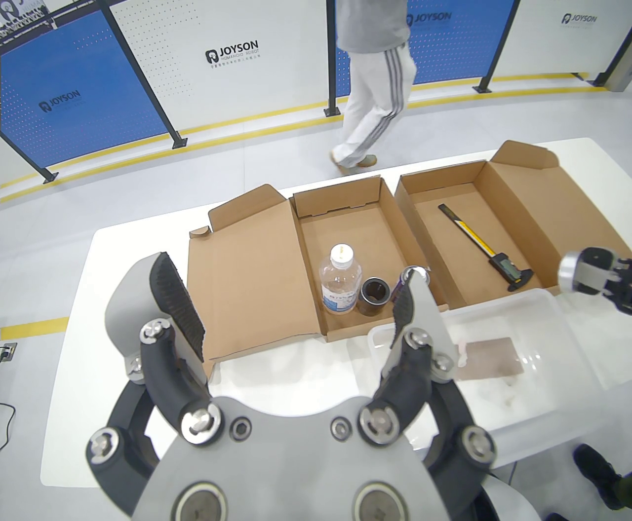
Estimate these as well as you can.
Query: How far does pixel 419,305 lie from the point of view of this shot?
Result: 0.099 metres
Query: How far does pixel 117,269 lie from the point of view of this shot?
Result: 0.578 metres
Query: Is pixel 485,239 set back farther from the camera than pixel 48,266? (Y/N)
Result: N
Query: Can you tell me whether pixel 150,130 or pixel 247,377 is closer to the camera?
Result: pixel 247,377
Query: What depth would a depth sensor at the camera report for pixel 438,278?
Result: 0.453 metres
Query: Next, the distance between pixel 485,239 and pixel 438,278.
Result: 0.165 metres
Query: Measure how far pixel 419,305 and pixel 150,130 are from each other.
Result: 2.800 metres
